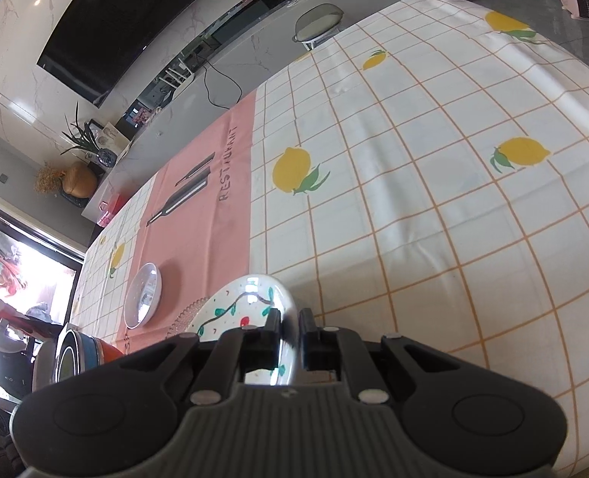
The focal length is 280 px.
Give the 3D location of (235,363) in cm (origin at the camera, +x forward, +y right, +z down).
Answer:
(7.1, -1.6, 3.4)

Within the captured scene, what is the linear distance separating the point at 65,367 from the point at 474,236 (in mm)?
440

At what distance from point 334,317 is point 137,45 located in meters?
1.945

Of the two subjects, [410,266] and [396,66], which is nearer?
[410,266]

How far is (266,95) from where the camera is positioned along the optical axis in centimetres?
42.8

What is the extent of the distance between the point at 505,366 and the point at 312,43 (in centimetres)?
136.8

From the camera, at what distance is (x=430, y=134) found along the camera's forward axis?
0.208 meters

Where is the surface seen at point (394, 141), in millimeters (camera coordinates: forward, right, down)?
(229, 87, -86)

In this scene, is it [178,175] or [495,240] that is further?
[178,175]

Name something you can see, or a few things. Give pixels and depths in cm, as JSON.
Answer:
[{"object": "white checked lemon cloth", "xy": [410, 181], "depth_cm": 20.2}]

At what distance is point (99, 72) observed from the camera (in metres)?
1.334

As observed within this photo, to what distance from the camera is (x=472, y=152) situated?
0.179 meters

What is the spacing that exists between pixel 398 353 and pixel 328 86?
34.4cm

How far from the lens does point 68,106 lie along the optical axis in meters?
1.505

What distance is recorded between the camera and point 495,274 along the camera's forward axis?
0.138 m

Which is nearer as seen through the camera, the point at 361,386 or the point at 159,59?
the point at 361,386

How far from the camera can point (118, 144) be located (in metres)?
1.854

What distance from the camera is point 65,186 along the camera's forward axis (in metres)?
1.894
